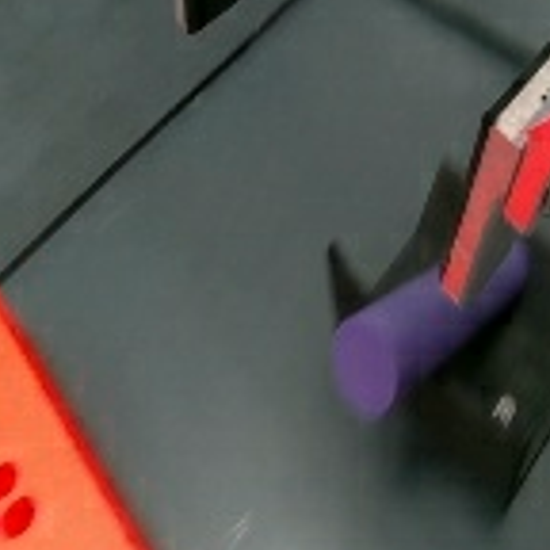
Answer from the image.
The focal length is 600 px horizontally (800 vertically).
Checking the surface at (231, 318) against the surface at (70, 506), the one with less depth is the surface at (70, 506).
Of the surface at (28, 536) and the surface at (219, 238), the lower depth value goes to the surface at (28, 536).
The direct distance between the surface at (231, 318) and the surface at (425, 429) works out to 135 millimeters.
The range from the camera to the surface at (425, 429) is 340 millimeters.
Seen from the camera, the surface at (32, 85) lies at a depth of 440 millimeters.
The photo places the surface at (456, 483) at a depth of 329 millimeters.
